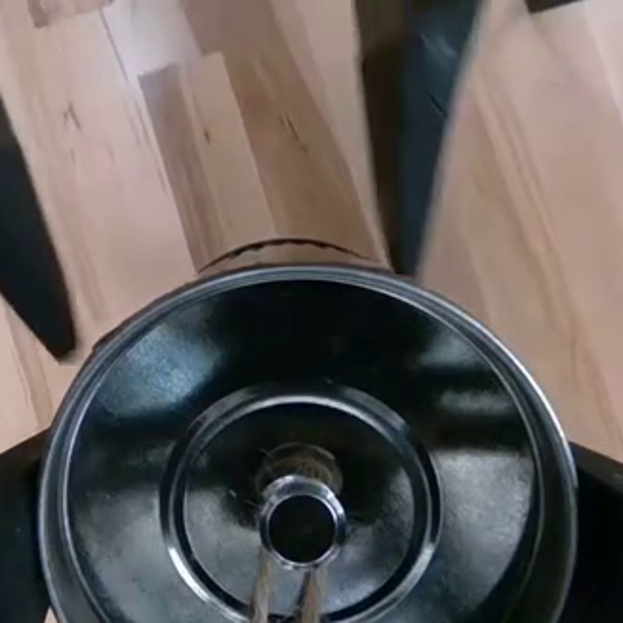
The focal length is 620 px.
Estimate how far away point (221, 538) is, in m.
0.087
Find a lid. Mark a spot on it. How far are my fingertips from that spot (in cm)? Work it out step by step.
Where the fingertips would meet: at (298, 450), depth ≈ 10.9 cm
Lid: at (311, 361), depth ≈ 8.4 cm
Ahead = object depth - fingertip depth = 8.4 - 10.9 = -2.5 cm
Right of the fingertips ≈ -0.1 cm
Down from the fingertips ≈ -1.6 cm
Total distance = sqrt(ahead^2 + right^2 + down^2) = sqrt((-2.5)^2 + (-0.1)^2 + (-1.6)^2) = 3.0 cm
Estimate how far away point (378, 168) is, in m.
0.131
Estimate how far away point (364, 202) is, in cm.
31.3
